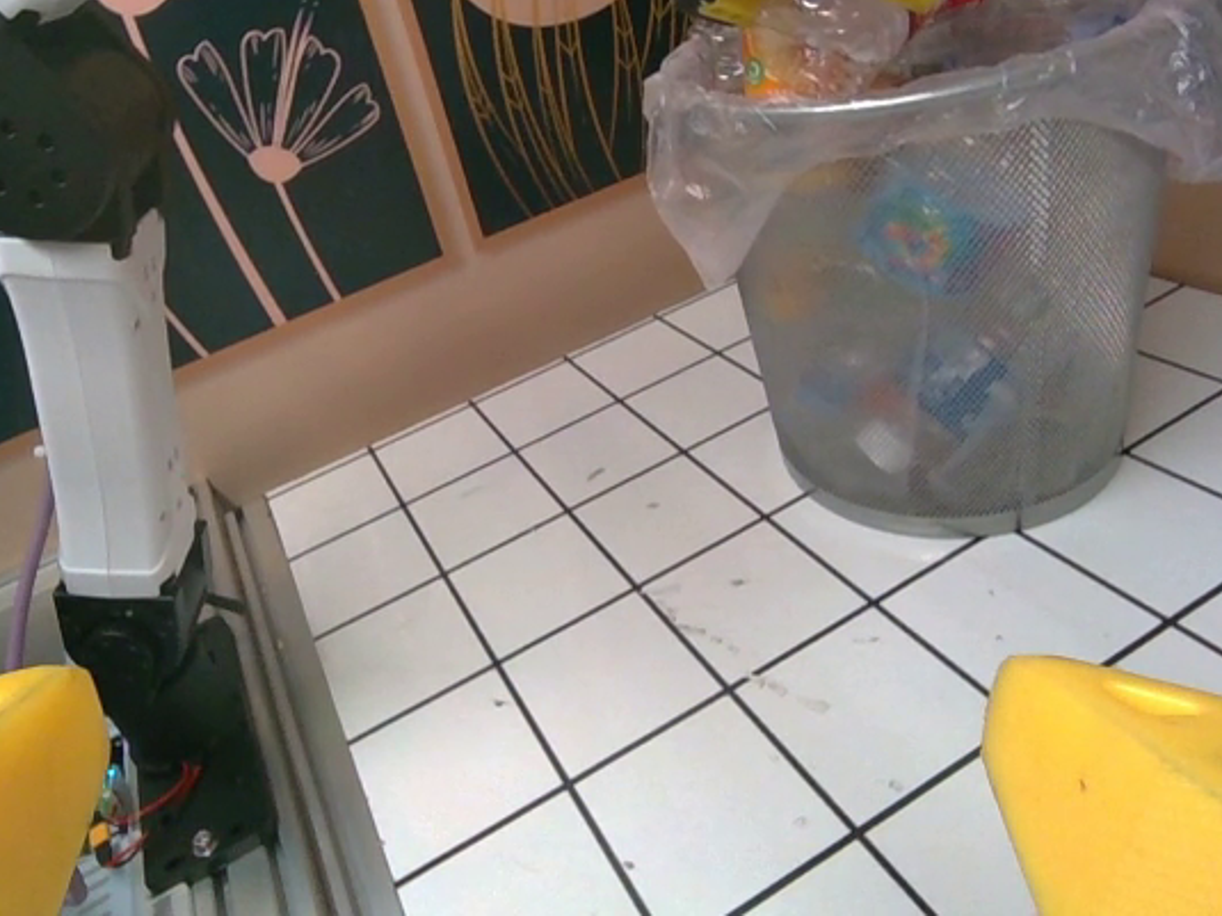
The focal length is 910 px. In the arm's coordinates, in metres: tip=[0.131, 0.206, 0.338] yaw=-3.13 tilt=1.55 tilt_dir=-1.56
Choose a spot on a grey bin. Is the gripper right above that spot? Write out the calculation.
Grey bin: pixel (942, 293)
Spot straight below the gripper: below the picture
Error right in the picture ≈ 0.174 m
Error up in the picture ≈ 0.343 m
Picture right, in the arm's axes = (cos(yaw), sin(yaw)) = (cos(-3.13), sin(-3.13)) = (-1.000, -0.012)
Picture up, in the arm's axes = (-sin(yaw), cos(yaw)) = (0.012, -1.000)
Move = error right · picture right + error up · picture up = 0.174 · (-1.000, -0.012) + 0.343 · (0.012, -1.000) = (-0.170, -0.345) m
New position = tip + move = (0.131, 0.206) + (-0.170, -0.345) = (-0.039, -0.139) m
Length of the move = √((-0.170)² + (-0.345)²) = 0.385 m
Lined up (within 0.02 m)? 0.385 ≥ 0.02, so no
